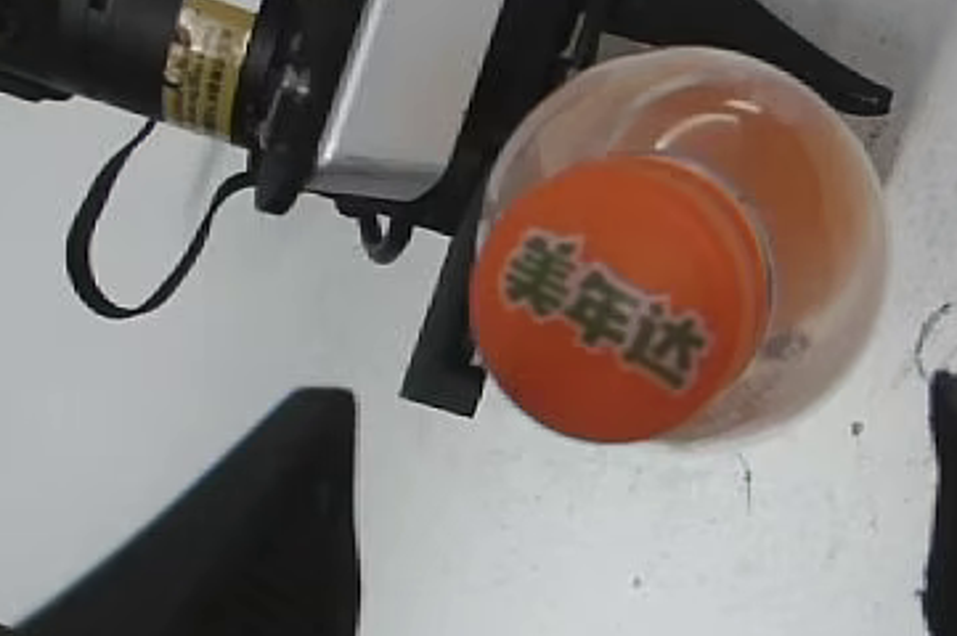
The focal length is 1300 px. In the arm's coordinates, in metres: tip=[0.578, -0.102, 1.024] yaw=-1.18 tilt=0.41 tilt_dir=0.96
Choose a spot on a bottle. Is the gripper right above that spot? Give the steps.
Bottle: pixel (682, 263)
Spot straight below the gripper: (674, 443)
Gap right in the image ≈ 0.000 m
Gap up in the image ≈ 0.019 m
Image right, in the arm's axes = (cos(yaw), sin(yaw)) = (cos(-1.18), sin(-1.18)) = (0.381, -0.925)
Image up, in the arm's axes = (-sin(yaw), cos(yaw)) = (0.925, 0.381)
Move = gap right × image right + gap up × image up = 0.000 × (0.381, -0.925) + 0.019 × (0.925, 0.381) = (0.018, 0.007) m
Goal = tip + move = (0.578, -0.102) + (0.018, 0.007) = (0.596, -0.095) m
Length of the move = √(0.018² + 0.007²) = 0.019 m
Lined up (within 0.02 m)? 0.019 < 0.02, so yes
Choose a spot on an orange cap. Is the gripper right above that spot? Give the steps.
Orange cap: pixel (624, 295)
Spot straight below the gripper: (674, 443)
Gap right in the image ≈ -0.005 m
Gap up in the image ≈ 0.016 m
Image right, in the arm's axes = (cos(yaw), sin(yaw)) = (cos(-1.18), sin(-1.18)) = (0.381, -0.925)
Image up, in the arm's axes = (-sin(yaw), cos(yaw)) = (0.925, 0.381)
Move = gap right × image right + gap up × image up = -0.005 × (0.381, -0.925) + 0.016 × (0.925, 0.381) = (0.013, 0.011) m
Goal = tip + move = (0.578, -0.102) + (0.013, 0.011) = (0.591, -0.091) m
Length of the move = √(0.013² + 0.011²) = 0.017 m
Lined up (within 0.02 m)? 0.017 < 0.02, so yes
